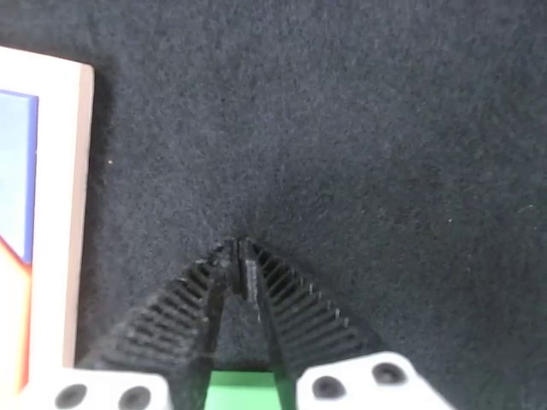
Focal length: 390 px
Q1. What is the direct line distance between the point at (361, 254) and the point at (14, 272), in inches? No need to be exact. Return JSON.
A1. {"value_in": 4}

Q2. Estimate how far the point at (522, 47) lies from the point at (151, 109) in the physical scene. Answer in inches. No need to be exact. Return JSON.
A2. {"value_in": 4}

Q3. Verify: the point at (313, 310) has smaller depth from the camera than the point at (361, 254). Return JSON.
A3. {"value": true}

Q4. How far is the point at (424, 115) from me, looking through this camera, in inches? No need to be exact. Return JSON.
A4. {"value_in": 4}

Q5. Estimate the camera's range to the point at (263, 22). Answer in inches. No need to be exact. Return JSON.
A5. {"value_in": 4}

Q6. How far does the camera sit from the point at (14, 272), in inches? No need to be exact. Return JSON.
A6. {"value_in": 5}

